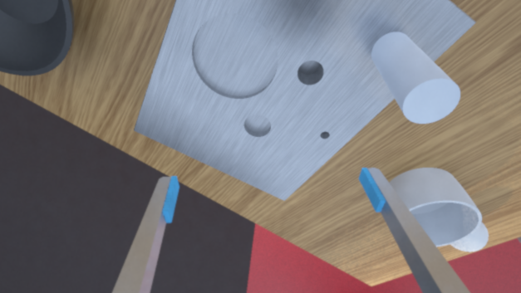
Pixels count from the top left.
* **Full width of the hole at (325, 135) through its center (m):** 0.007
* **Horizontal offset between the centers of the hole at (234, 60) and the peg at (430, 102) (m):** 0.093
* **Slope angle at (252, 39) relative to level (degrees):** 0
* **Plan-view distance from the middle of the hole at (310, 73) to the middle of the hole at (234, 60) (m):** 0.049
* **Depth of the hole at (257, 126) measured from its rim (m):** 0.006
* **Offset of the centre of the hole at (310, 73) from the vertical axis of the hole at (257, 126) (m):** 0.055
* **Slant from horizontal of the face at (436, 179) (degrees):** 86
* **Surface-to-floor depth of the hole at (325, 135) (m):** 0.006
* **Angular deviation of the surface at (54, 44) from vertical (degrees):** 40
